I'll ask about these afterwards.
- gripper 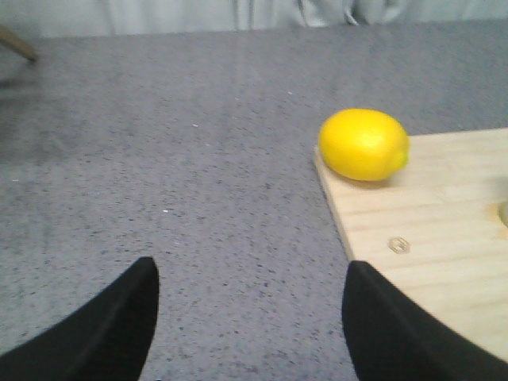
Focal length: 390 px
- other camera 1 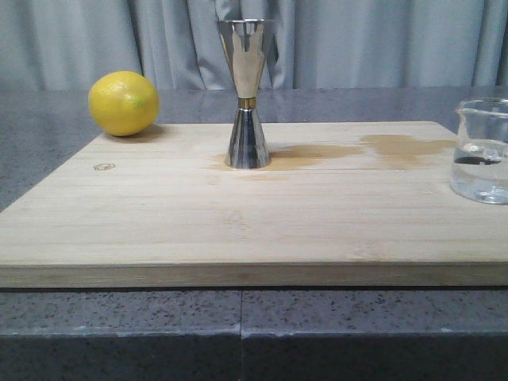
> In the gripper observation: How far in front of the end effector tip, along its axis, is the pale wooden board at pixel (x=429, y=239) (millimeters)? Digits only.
195
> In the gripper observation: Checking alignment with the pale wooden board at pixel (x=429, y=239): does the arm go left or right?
right
